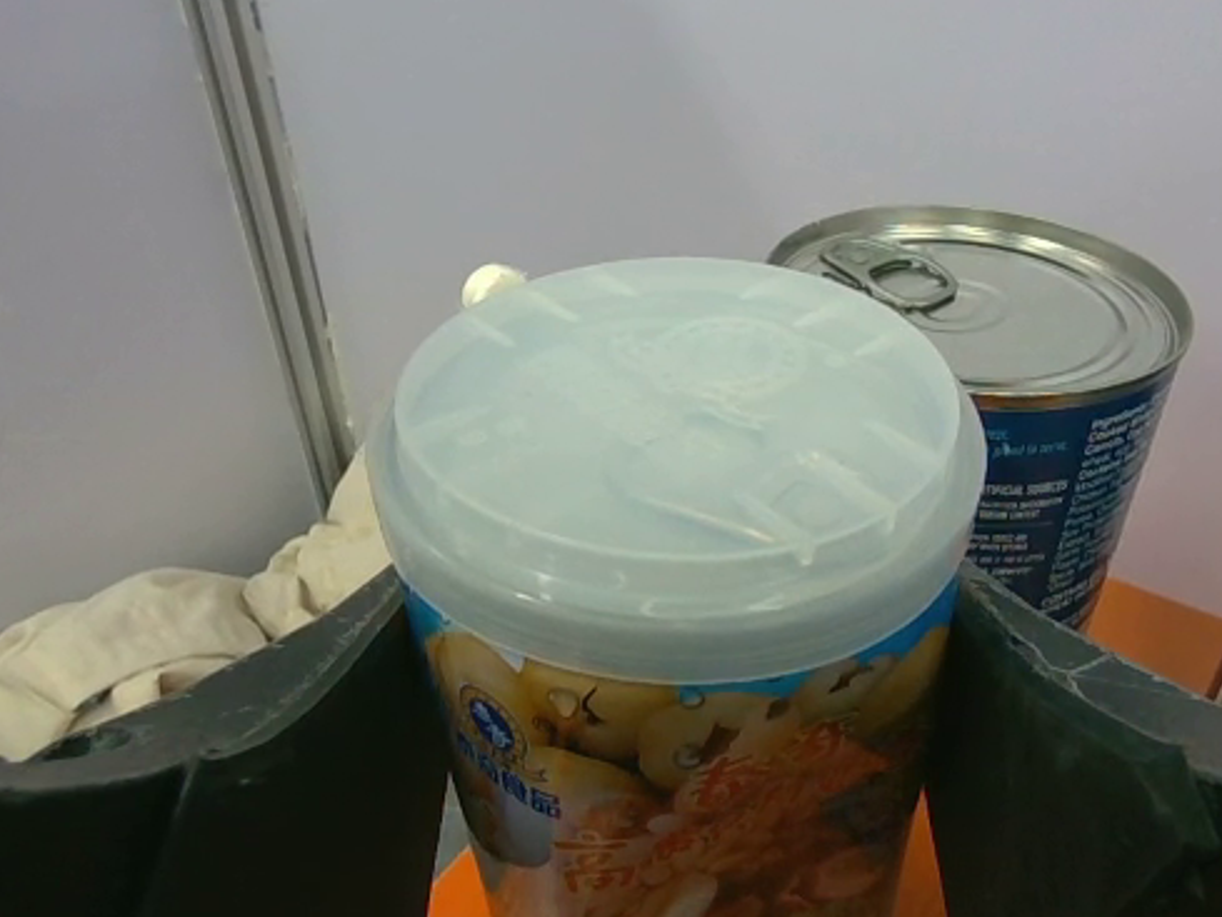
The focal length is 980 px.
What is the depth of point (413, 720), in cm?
11.0
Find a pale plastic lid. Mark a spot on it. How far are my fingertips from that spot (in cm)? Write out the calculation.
Where the fingertips would meet: at (687, 565), depth ≈ 14.9 cm
Pale plastic lid: at (658, 470), depth ≈ 9.4 cm
Ahead = object depth - fingertip depth = 9.4 - 14.9 = -5.5 cm
Right of the fingertips ≈ -0.2 cm
Down from the fingertips ≈ -1.5 cm
Distance = √(ahead² + right² + down²) = √((-5.5)² + (-0.2)² + (-1.5)²) = 5.7 cm
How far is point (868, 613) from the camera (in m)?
0.090
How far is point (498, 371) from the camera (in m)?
0.107
